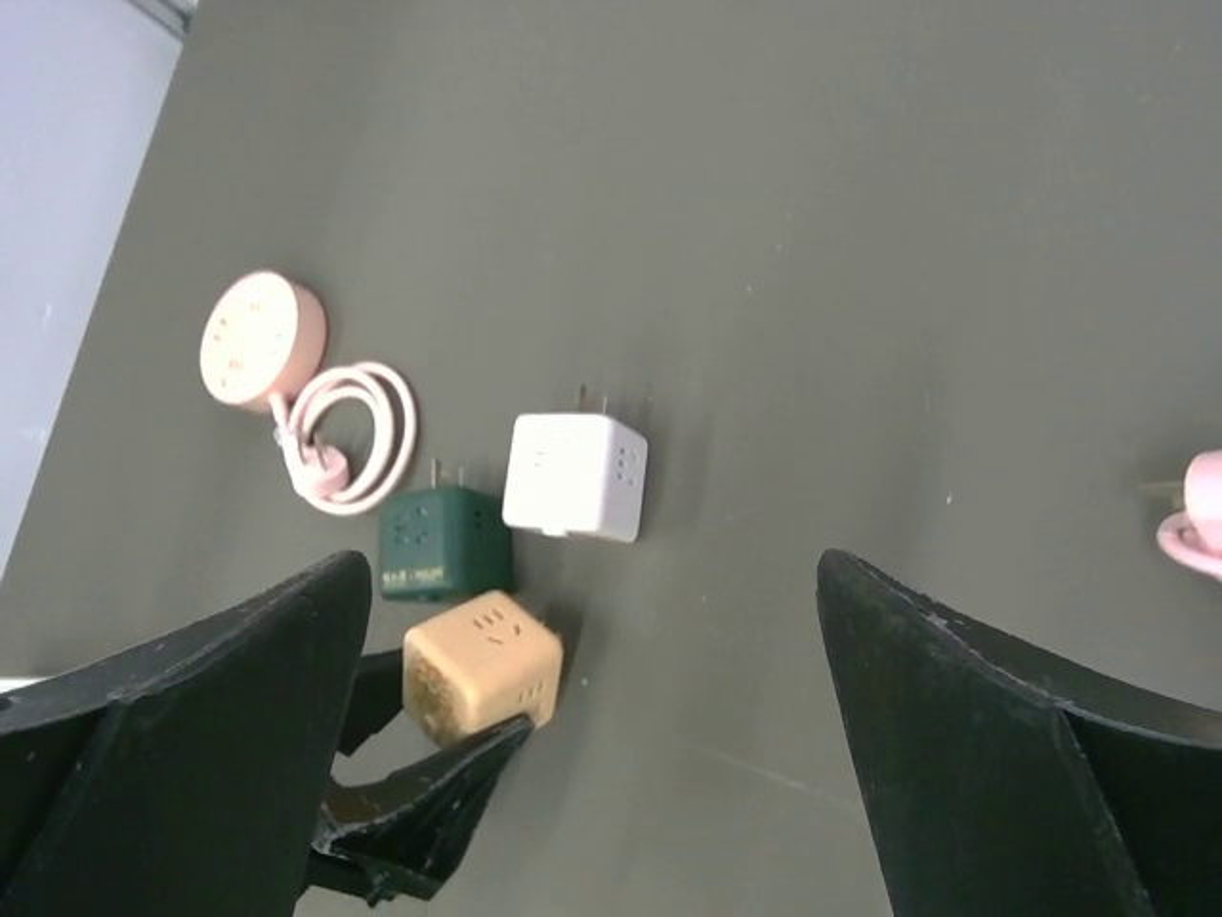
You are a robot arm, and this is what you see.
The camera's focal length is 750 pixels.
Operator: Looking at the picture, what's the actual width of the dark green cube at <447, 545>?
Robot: It measures about 72 mm.
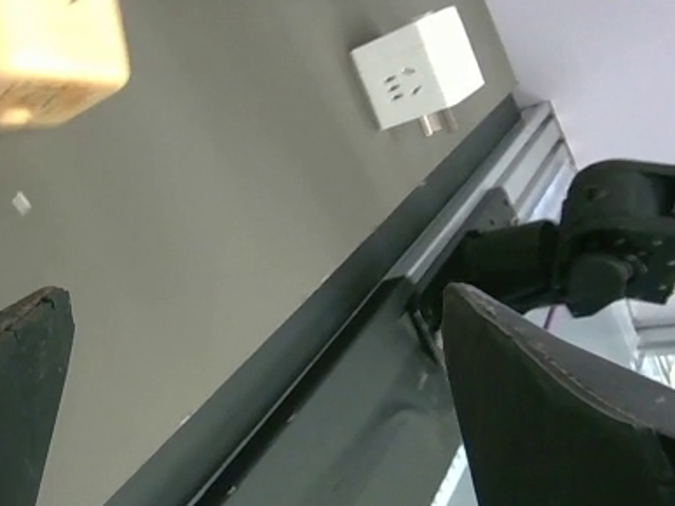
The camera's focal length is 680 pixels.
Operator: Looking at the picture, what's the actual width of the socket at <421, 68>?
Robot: It measures about 78 mm.
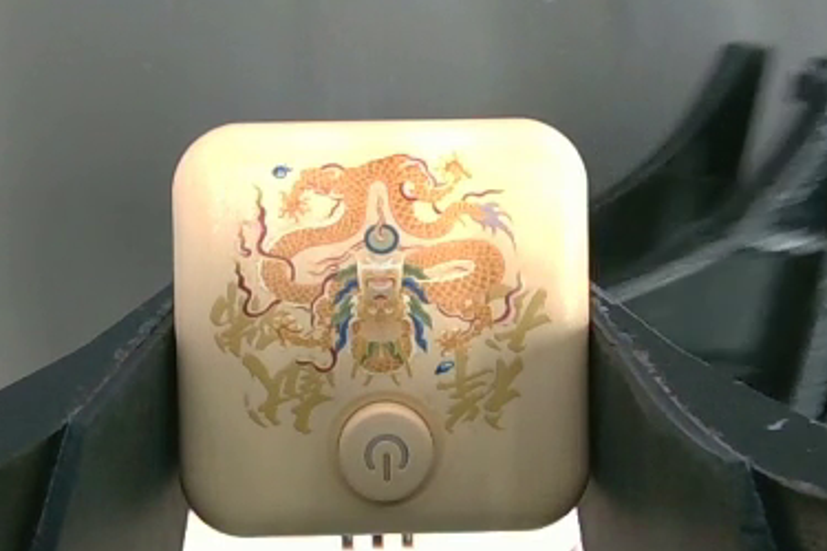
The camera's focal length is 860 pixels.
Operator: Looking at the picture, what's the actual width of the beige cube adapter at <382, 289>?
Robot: It measures about 55 mm.
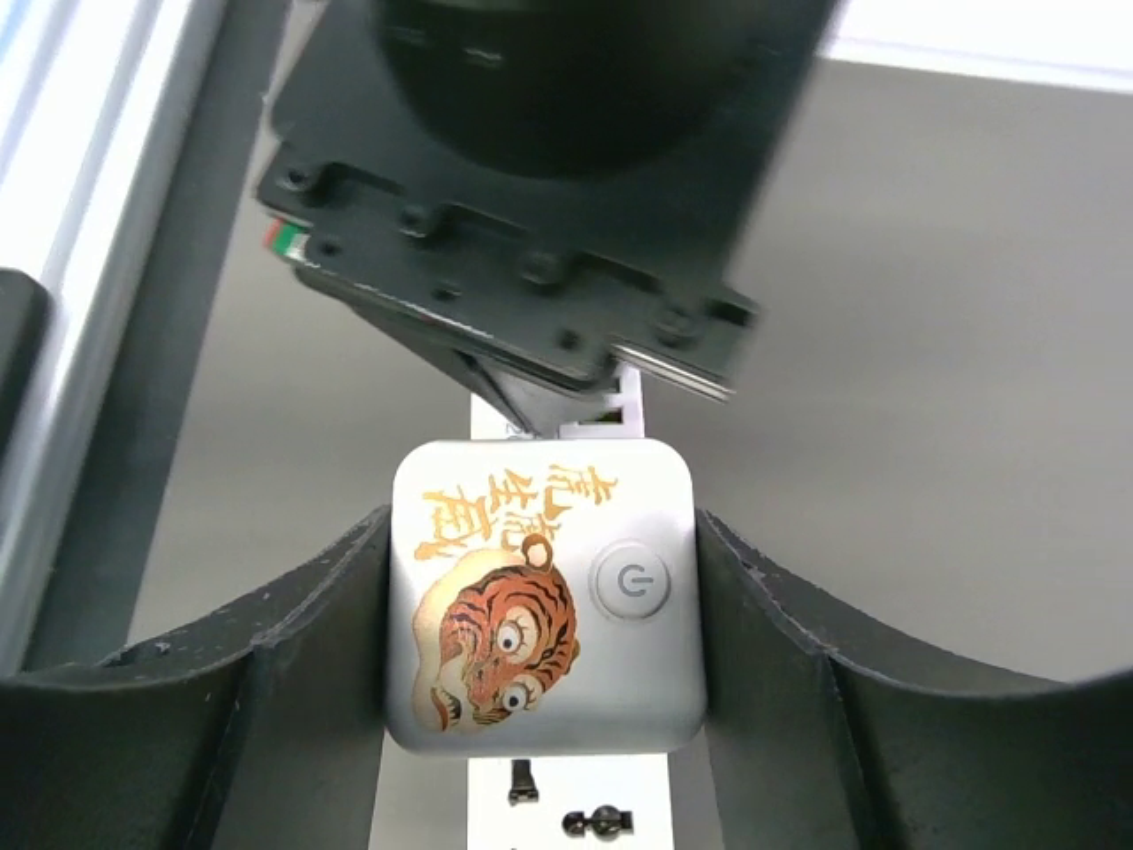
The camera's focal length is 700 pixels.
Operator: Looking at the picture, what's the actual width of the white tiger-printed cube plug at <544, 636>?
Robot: It measures about 54 mm.
